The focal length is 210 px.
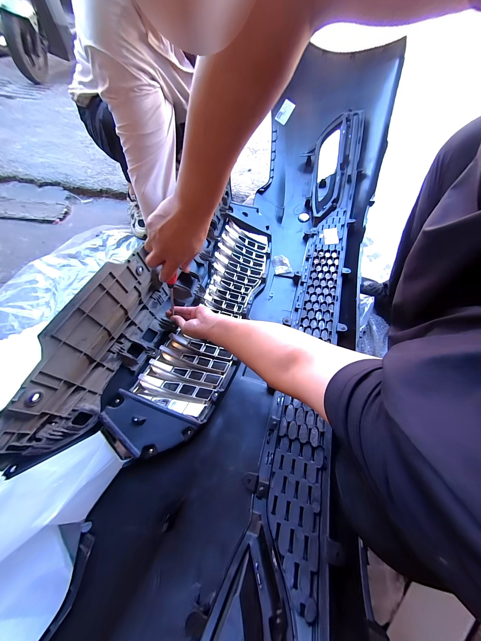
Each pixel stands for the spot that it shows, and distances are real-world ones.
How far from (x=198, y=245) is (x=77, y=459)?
453 millimetres

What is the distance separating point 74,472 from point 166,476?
0.537ft

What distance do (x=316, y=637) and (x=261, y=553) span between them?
0.10 meters

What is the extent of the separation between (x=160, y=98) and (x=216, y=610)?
938 mm

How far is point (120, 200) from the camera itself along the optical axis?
37.46 inches

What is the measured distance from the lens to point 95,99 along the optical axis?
0.61 metres

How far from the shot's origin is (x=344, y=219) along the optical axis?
2.513 feet

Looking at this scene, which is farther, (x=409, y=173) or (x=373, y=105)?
(x=373, y=105)

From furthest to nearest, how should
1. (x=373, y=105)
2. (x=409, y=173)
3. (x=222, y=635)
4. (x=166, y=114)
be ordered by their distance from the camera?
(x=373, y=105), (x=409, y=173), (x=166, y=114), (x=222, y=635)

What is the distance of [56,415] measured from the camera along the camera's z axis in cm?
35.3

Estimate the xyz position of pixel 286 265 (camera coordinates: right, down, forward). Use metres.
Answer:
(0.166, -0.197, 0.749)

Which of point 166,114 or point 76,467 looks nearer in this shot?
point 76,467

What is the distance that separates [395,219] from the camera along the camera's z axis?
2.362 ft

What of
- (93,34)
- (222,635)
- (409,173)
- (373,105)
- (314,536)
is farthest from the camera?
(373,105)

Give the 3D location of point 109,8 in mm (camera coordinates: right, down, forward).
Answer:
(-234, -555, 369)

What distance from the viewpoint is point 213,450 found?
46.2cm

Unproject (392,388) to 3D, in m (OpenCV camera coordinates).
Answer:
(0.099, 0.044, 0.135)

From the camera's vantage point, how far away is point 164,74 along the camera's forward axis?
46.7cm

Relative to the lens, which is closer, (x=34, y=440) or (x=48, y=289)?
(x=34, y=440)

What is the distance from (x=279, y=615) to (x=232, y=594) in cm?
6.4

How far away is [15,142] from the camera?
44.03 inches

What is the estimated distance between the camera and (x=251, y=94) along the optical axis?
0.20 meters

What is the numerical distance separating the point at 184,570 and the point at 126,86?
91.5 centimetres
